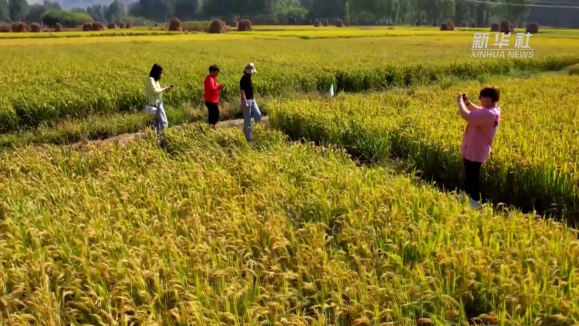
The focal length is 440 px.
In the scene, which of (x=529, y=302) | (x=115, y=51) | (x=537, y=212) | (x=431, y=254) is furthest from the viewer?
(x=115, y=51)

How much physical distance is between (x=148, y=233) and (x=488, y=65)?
20463 mm

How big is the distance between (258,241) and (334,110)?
5406mm

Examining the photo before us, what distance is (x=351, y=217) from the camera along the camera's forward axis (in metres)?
4.02

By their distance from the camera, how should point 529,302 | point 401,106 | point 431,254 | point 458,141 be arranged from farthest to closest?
point 401,106, point 458,141, point 431,254, point 529,302

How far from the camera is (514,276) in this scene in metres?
3.07

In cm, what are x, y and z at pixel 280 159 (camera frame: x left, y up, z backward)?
(11, 4, -590)

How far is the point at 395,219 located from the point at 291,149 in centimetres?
263

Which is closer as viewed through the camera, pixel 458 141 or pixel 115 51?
pixel 458 141

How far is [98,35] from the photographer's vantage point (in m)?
41.2

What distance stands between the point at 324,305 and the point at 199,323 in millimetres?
799

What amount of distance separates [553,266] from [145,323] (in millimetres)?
2848

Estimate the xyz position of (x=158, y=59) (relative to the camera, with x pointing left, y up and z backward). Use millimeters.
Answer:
(5923, 4707, -20078)

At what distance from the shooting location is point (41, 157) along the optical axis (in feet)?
21.1

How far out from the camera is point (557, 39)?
42.2m

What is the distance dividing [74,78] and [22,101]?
11.2 feet

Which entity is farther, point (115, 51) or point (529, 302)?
point (115, 51)

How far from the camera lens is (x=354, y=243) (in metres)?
3.79

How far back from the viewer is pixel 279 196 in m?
4.71

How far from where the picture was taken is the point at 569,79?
14.5 metres

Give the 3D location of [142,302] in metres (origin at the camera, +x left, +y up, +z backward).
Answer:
(1.03, -0.98, -3.11)

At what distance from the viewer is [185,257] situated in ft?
11.1

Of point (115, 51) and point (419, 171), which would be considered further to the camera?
point (115, 51)
